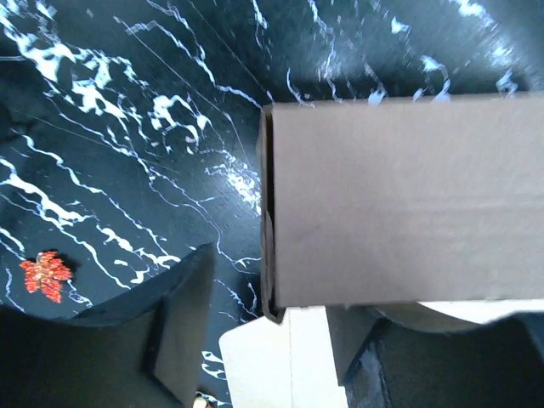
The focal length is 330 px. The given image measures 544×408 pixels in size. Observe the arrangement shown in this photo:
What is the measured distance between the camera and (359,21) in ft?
0.70

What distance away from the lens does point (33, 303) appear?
310 mm

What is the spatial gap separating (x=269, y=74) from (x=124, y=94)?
10.4 centimetres

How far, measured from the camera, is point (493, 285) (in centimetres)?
9.0

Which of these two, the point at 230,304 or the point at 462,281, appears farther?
the point at 230,304

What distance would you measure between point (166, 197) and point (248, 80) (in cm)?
11.1

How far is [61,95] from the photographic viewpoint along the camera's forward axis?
0.24m

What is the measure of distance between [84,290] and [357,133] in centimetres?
30.2

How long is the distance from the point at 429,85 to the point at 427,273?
18.2 cm

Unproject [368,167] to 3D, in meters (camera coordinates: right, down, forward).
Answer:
(0.028, -0.011, 0.096)

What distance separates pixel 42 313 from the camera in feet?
1.03

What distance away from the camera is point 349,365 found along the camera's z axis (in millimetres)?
97

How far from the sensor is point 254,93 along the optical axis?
0.23 m

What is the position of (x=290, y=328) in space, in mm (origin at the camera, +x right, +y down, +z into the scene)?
(16, 114, 311)

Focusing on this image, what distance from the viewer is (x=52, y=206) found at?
0.27 metres

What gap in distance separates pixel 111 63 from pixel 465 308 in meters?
0.35

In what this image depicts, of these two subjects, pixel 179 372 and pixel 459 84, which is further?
pixel 459 84

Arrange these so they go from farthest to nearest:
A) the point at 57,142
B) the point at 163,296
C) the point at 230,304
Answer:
the point at 230,304 → the point at 57,142 → the point at 163,296

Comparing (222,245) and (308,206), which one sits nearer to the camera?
(308,206)

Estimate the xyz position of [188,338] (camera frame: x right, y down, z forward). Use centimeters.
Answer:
(-2.5, 3.9, 9.8)

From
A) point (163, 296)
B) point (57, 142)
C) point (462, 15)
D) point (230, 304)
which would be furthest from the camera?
point (230, 304)

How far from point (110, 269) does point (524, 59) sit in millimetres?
355

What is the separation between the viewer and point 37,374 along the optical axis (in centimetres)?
4.1
